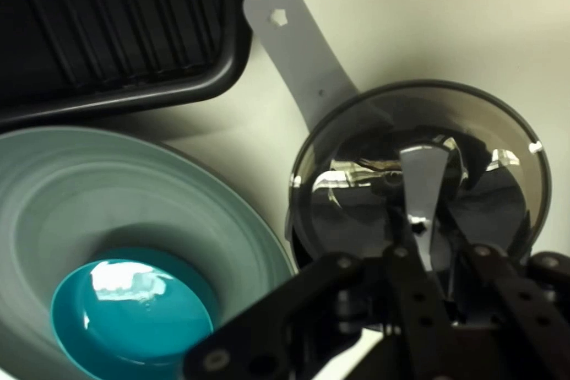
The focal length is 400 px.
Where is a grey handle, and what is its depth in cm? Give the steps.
Position in the image: (279, 17)
Edge pixels: (274, 63), (322, 35)
Span in pixels = √((322 - 274)² + (63 - 35)²) = 56 px
Actual span ≈ 2.2 cm
Depth = focal length · actual span / span in pixels = 400 · 2.2 / 56 = 15.7 cm
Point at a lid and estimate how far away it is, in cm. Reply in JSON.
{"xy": [443, 114], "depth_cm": 15.8}
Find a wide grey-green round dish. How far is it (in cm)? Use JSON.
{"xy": [95, 191], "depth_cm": 27.5}
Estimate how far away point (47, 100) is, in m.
0.231
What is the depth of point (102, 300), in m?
0.308
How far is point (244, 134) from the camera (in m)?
0.259
